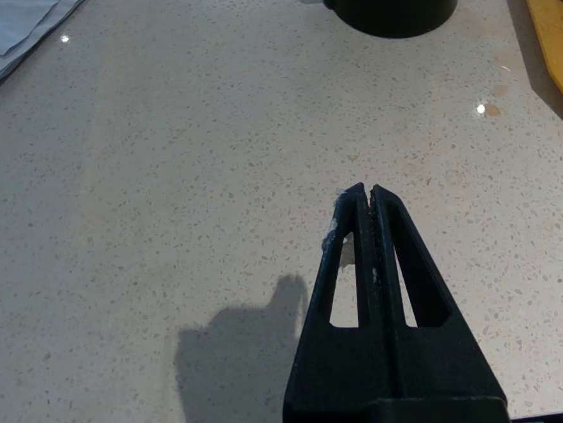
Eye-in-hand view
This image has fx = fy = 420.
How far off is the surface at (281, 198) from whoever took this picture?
337mm
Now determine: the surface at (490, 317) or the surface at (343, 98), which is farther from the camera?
The surface at (343, 98)
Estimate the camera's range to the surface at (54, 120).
396mm
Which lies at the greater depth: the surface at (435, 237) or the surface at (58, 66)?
The surface at (58, 66)
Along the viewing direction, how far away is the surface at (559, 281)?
282mm
